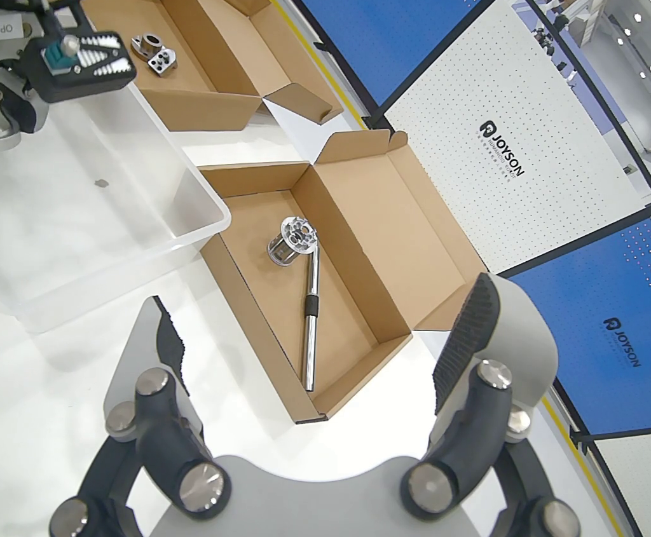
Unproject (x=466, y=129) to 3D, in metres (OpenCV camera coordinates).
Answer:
(0.866, -0.841, 1.809)

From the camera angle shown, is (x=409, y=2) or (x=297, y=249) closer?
(x=297, y=249)

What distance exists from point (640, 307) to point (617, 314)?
0.12 metres

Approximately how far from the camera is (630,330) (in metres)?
1.63

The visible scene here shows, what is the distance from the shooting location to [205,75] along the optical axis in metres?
0.53

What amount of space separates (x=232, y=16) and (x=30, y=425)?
741 mm

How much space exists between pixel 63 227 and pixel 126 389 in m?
0.31

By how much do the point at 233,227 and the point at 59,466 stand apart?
0.952 feet

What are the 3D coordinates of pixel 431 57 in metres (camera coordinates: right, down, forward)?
(0.631, -1.259, 1.740)

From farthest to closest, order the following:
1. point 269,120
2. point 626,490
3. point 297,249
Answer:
point 626,490 → point 269,120 → point 297,249

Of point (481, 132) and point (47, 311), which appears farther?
point (481, 132)

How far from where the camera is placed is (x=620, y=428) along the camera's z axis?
1817 mm

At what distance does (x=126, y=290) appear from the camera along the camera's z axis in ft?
0.98

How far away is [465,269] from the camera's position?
1.813 ft

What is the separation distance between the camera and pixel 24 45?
0.18 metres

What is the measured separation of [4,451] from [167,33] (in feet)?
2.02

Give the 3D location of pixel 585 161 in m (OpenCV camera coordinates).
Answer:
(1.400, -0.571, 1.537)

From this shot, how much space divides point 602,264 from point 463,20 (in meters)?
1.59

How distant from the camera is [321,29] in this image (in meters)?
2.00

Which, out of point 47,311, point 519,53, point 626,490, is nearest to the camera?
point 47,311

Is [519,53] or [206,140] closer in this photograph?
[206,140]

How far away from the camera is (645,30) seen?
3.40 m

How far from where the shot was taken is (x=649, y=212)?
1.44m
